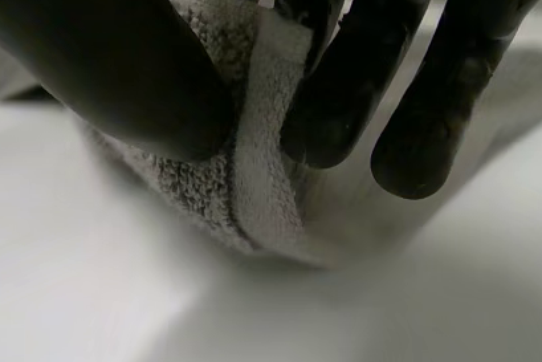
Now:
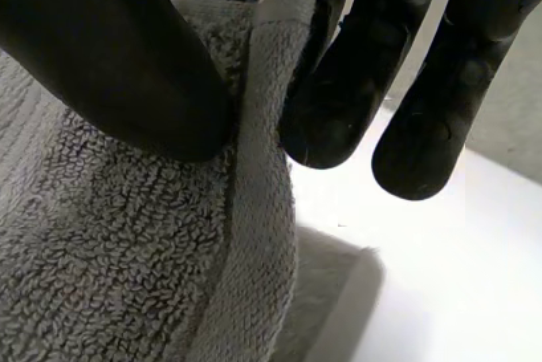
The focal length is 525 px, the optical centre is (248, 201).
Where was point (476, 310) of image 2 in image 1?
out of view
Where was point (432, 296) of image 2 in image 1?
out of view
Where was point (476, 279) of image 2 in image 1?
out of view
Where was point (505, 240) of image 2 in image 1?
out of view
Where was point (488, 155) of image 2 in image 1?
out of view
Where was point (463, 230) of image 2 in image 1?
out of view
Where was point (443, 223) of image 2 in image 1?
out of view
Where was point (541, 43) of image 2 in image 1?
out of view
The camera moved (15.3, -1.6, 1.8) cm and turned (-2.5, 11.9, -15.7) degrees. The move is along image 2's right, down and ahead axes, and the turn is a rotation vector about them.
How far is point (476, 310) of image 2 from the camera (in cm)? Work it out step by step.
Match in image 1: out of view, so can't triangulate
Estimated depth: about 28.9 cm
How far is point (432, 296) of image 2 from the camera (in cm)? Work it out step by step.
Match in image 1: out of view, so can't triangulate
Estimated depth: about 28.9 cm
